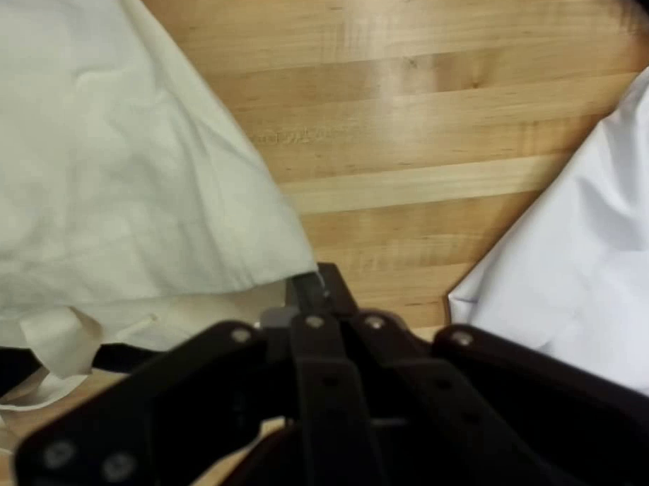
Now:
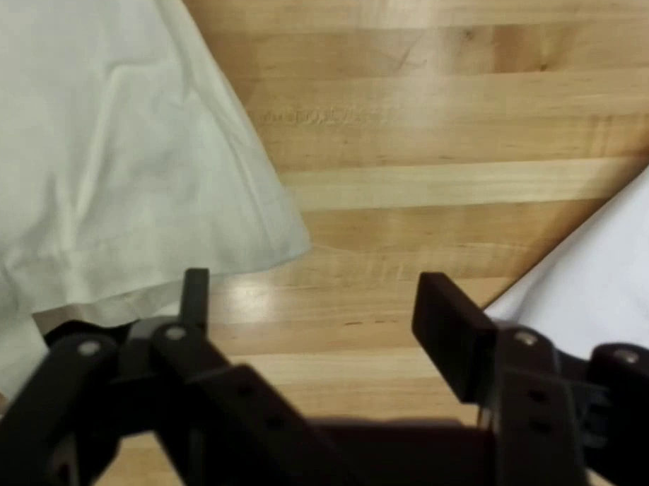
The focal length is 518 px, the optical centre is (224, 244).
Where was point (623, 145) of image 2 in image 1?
[550, 145]
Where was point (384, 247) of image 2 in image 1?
[360, 243]
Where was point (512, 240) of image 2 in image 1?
[467, 230]
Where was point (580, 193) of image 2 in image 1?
[519, 187]
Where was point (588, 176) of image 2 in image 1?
[524, 172]
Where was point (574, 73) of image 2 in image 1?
[502, 89]
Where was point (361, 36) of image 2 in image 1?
[325, 69]
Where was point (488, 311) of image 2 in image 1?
[453, 293]
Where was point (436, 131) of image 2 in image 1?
[394, 142]
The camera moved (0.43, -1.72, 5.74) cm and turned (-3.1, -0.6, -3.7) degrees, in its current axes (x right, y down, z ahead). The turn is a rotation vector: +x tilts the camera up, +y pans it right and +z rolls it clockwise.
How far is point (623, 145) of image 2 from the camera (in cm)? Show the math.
In image 1: (550, 145)
Lens distortion: small
Without the rotation = (550, 145) rotated by (3.1, 0.6, 3.7) degrees = (568, 137)
Shift in x = 568 − 623 = -55 px
Pixels from centre = 568 − 224 = 344 px
Depth = (focal length × move right − pixels from centre × move ahead) ÷ shift = (518 × 0.43 − 344 × 5.74) ÷ (-55) = (222.74 − 1974.56) ÷ (-55) = -1751.82 ÷ (-55) = 31.9 cm
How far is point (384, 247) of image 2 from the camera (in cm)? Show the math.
In image 1: (360, 243)
Lens distortion: small
Without the rotation = (360, 243) rotated by (3.1, 0.6, 3.7) degrees = (367, 224)
Shift in y = 224 − 247 = -23 px
Pixels from centre = 224 − 244 = -20 px
Depth = (focal length × move down − pixels from centre × move ahead) ÷ shift = (518 × (-1.72) − (-20) × 5.74) ÷ (-23) = (-890.96 − (-114.8)) ÷ (-23) = -776.16 ÷ (-23) = 33.7 cm
